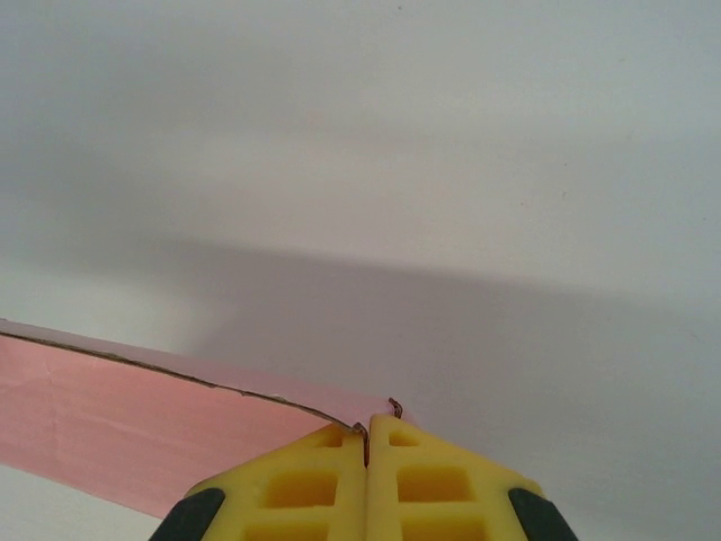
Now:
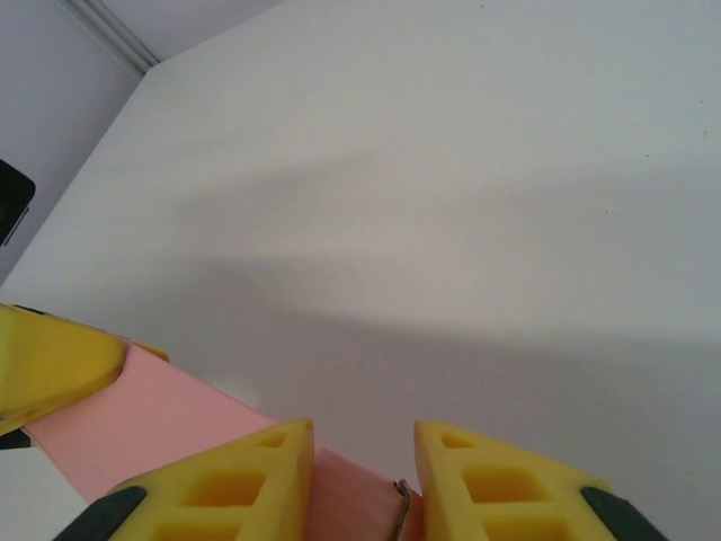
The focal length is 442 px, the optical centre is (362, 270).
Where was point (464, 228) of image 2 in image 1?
[375, 243]
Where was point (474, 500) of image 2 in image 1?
on the gripper
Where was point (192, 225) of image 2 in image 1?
[71, 183]
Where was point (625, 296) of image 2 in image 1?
[501, 327]
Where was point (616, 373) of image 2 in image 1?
[487, 391]
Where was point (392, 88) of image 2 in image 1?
[312, 76]
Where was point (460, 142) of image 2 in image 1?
[376, 155]
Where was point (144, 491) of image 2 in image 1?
on the gripper
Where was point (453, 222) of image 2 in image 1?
[365, 235]
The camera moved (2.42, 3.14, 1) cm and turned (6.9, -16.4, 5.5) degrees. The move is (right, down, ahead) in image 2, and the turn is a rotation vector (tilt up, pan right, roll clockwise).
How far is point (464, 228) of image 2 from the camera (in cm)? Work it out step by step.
Match in image 1: (375, 243)
Lens distortion: small
Without the rotation = (375, 243) rotated by (-6.9, 16.4, -5.5) degrees = (506, 289)
Shift in y = 289 - 228 = 61 px
Pixels from centre = 289 - 270 = 19 px
Depth = (focal length * move down - pixels from centre * move ahead) / shift = (442 * 3.14 - 19 * 1) / 61 = (1387.88 - 19) / 61 = 1368.88 / 61 = 22.4 cm
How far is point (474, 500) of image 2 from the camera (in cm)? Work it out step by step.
Match in image 1: it moves with the camera, so can't triangulate
Depth by eye: about 7.0 cm
